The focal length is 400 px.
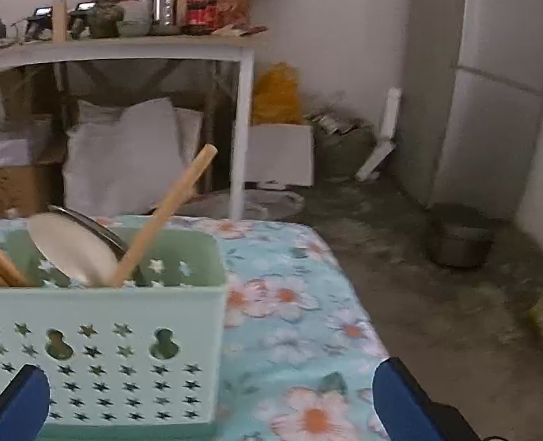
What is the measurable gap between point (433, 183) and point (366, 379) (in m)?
1.741

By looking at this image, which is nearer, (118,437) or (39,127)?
(118,437)

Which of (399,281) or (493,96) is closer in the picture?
(399,281)

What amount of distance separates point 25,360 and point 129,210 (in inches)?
56.07

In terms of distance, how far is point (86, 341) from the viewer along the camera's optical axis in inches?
7.47

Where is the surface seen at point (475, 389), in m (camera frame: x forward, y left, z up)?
(0.954, -0.596, -0.453)

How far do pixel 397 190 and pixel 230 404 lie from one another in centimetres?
206.4

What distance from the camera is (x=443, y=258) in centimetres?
148.7

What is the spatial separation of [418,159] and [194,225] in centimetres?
177.9

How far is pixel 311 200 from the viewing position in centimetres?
189.0

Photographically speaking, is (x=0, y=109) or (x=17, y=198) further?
(x=0, y=109)

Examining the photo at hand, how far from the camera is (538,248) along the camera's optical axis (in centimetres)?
182.5

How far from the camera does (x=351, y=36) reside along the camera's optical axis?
207.5 centimetres

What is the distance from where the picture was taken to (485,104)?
1.685 metres

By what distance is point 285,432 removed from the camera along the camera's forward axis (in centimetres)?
26.0

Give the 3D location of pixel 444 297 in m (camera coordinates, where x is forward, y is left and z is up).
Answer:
(1.335, -0.631, -0.261)

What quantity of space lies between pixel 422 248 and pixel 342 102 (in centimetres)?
101.9

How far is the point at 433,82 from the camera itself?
1.828 meters

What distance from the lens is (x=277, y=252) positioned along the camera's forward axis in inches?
18.24

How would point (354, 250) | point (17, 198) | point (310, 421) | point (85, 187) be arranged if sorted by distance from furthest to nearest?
1. point (354, 250)
2. point (85, 187)
3. point (17, 198)
4. point (310, 421)

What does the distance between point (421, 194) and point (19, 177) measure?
1.816 meters

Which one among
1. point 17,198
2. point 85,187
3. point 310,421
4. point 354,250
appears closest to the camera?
point 310,421

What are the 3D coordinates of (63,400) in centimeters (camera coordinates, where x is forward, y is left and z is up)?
(20.8, 12.8, -11.3)
